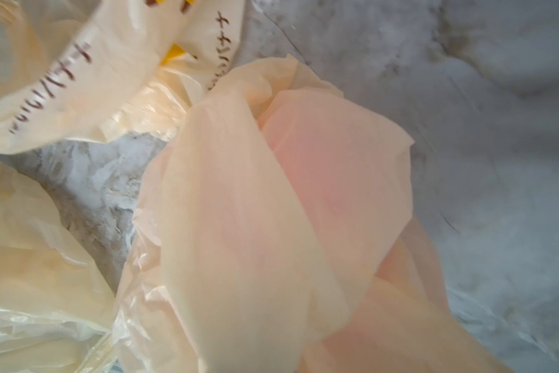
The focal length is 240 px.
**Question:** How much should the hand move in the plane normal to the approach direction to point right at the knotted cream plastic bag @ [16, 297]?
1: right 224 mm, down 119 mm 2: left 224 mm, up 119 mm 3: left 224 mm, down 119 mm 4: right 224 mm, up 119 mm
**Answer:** 3

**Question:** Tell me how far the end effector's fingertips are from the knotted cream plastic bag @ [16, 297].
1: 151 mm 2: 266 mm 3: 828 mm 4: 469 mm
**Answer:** 2

